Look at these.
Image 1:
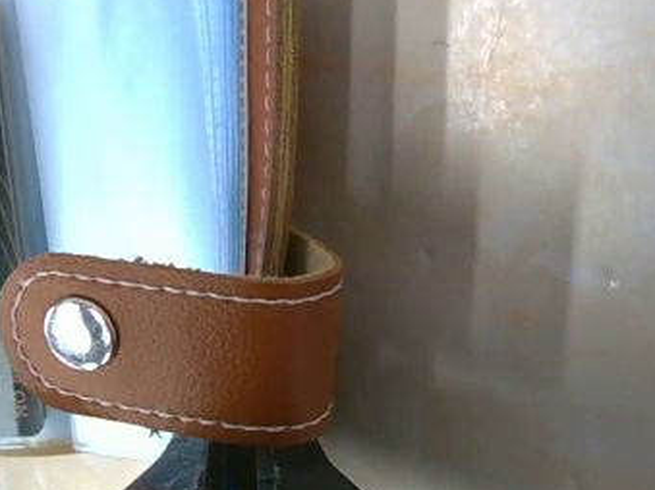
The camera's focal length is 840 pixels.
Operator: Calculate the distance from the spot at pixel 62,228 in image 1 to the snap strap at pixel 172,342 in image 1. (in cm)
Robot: 5.2cm
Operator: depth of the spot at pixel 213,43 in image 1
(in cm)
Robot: 11.7cm
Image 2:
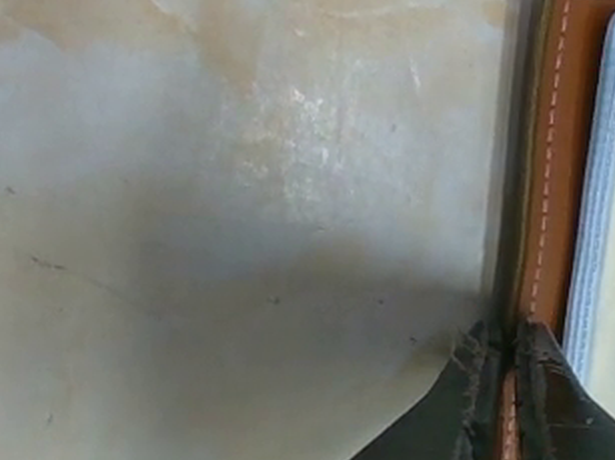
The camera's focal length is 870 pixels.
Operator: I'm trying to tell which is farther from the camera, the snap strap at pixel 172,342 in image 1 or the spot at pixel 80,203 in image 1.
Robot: The spot at pixel 80,203 in image 1
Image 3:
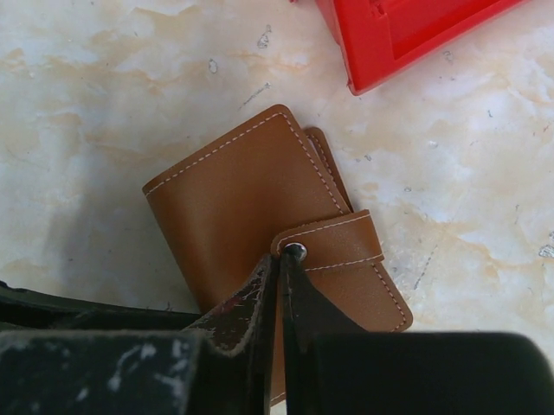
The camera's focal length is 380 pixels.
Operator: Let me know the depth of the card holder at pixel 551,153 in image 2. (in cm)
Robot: 13.8cm
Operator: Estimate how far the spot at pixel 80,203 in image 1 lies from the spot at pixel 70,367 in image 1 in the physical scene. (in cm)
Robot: 4.3cm
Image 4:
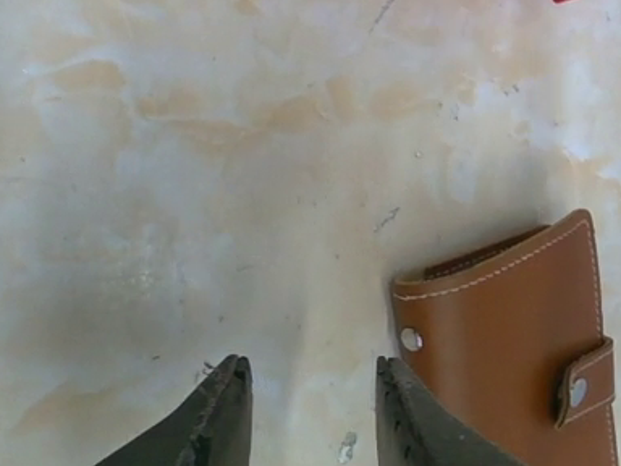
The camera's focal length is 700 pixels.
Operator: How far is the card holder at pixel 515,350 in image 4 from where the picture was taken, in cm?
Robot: 20.1cm
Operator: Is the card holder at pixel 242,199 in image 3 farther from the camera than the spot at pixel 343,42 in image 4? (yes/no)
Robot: No
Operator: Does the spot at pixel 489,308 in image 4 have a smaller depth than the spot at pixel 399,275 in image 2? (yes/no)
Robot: No
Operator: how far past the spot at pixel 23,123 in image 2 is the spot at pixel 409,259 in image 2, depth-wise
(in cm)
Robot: 2.7cm
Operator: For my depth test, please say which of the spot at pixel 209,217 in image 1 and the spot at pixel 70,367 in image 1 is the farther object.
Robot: The spot at pixel 209,217 in image 1
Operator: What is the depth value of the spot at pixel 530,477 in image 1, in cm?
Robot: 12.0cm
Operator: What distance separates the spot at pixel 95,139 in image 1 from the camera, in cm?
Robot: 13.3cm
